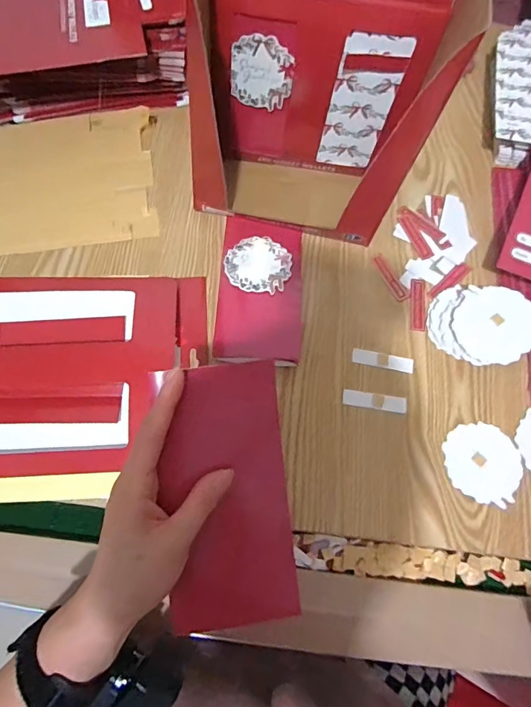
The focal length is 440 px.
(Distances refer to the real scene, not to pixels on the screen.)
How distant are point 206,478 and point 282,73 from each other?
13.98 inches

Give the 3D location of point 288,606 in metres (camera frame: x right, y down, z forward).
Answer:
(0.014, 0.165, 0.295)

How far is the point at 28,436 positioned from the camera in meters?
0.382

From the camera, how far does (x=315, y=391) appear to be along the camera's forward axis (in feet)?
1.380

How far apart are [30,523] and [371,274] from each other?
40.3 centimetres

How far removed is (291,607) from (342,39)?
43.4 centimetres

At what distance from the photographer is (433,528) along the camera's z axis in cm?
38.6

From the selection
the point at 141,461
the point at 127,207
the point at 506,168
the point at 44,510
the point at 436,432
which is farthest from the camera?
the point at 506,168

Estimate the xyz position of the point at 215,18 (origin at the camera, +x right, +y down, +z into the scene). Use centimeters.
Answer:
(-4.2, -28.3, 35.6)

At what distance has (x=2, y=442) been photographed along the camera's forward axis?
14.63 inches

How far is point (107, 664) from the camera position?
0.862 ft

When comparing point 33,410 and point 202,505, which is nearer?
point 202,505

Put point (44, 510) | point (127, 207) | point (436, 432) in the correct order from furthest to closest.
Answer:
point (127, 207)
point (436, 432)
point (44, 510)

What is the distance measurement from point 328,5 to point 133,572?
428 millimetres

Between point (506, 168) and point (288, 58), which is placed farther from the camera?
point (506, 168)

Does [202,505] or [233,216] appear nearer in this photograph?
[202,505]

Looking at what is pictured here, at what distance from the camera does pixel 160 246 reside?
458mm

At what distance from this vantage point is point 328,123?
437 mm

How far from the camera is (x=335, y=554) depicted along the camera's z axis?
0.383 meters

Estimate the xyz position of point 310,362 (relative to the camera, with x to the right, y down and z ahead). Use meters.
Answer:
(0.043, 0.008, 0.429)

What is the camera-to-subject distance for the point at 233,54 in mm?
375

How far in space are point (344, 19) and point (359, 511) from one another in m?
0.407

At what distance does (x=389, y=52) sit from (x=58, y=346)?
0.394 meters
